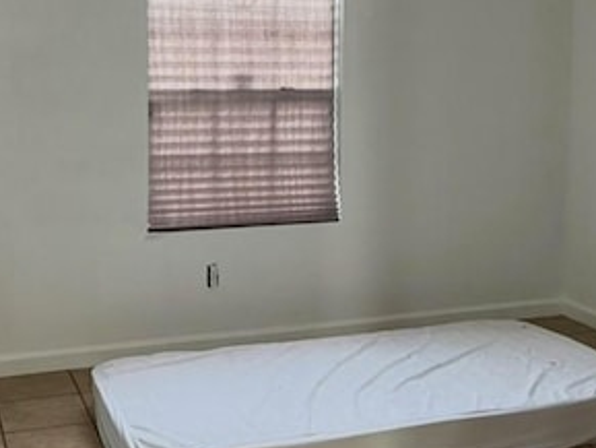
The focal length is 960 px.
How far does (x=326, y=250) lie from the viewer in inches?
178

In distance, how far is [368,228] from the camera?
457 centimetres

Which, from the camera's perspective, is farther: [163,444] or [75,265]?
[75,265]

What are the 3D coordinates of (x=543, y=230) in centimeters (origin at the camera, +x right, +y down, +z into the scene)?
(127, 3, 493)

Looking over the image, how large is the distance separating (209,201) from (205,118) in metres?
0.37

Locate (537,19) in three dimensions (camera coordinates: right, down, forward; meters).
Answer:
(1.20, -1.02, 4.71)

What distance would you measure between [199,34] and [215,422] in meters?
1.82

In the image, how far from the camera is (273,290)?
14.6ft

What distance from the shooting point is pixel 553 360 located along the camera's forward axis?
3.71m

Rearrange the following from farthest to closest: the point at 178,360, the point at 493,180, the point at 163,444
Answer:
the point at 493,180
the point at 178,360
the point at 163,444

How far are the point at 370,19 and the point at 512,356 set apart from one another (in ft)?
5.49

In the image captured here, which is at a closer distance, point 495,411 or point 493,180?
point 495,411

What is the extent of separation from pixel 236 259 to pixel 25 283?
0.91 metres

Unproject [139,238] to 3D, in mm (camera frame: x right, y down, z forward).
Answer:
(-690, 59, 4213)

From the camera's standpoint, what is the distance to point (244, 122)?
172 inches

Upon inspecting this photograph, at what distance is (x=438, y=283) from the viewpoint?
4.76 meters

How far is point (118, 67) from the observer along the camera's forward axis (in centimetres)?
406

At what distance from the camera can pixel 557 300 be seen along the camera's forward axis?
500cm

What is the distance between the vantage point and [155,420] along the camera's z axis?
316 cm

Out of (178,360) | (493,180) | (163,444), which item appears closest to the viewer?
(163,444)

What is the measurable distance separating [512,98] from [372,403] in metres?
2.06

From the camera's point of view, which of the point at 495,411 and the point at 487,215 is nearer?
the point at 495,411

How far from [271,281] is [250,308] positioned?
153mm
